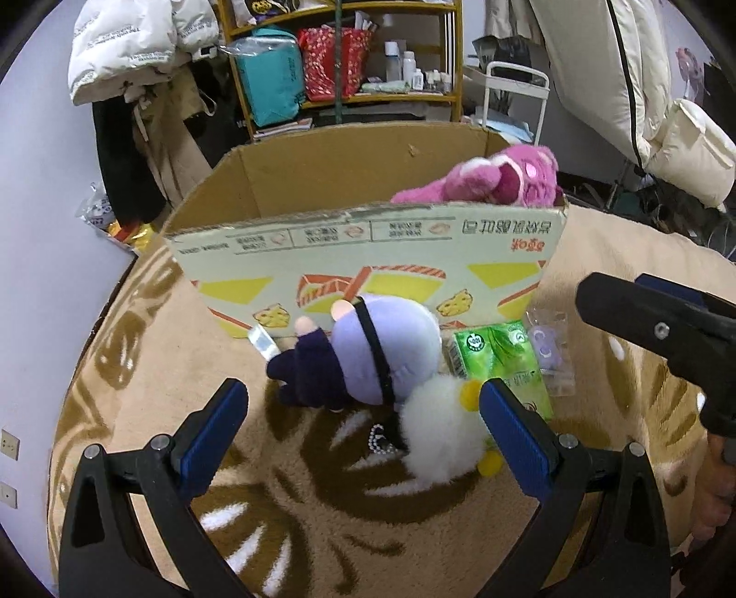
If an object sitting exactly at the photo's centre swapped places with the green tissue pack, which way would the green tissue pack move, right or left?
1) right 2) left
2) left
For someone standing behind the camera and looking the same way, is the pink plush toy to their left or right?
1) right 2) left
1) right
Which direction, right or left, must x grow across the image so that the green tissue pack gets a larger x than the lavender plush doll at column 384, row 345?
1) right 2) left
1) right
